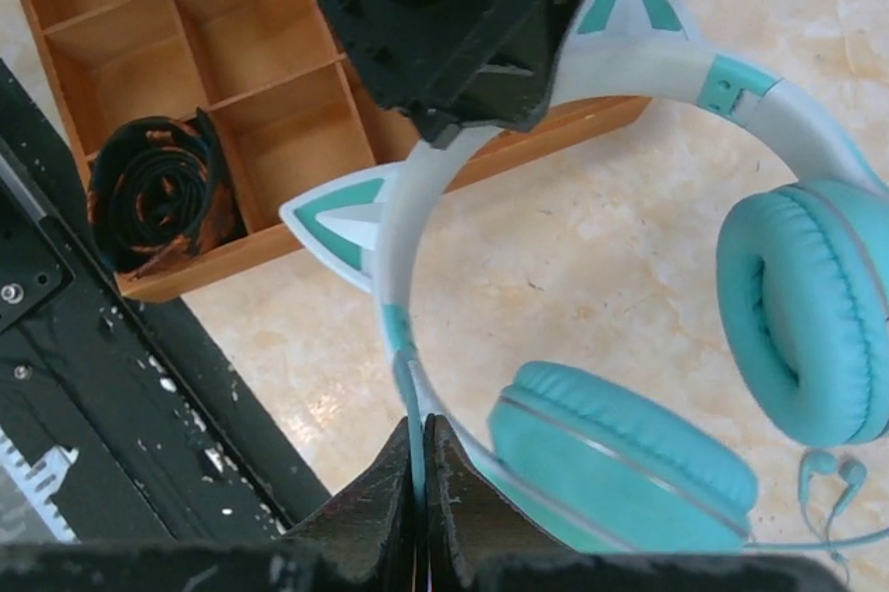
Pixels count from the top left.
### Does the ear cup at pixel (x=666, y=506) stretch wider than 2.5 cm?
yes

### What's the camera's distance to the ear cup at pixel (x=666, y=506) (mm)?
About 166 mm from the camera.

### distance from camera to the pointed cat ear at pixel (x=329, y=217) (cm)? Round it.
Around 23 cm.

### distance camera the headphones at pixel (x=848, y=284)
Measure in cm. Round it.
The depth is 17 cm.

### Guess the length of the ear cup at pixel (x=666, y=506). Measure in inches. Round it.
That's around 3 in.

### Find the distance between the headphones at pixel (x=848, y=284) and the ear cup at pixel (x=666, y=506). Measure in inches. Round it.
3 in

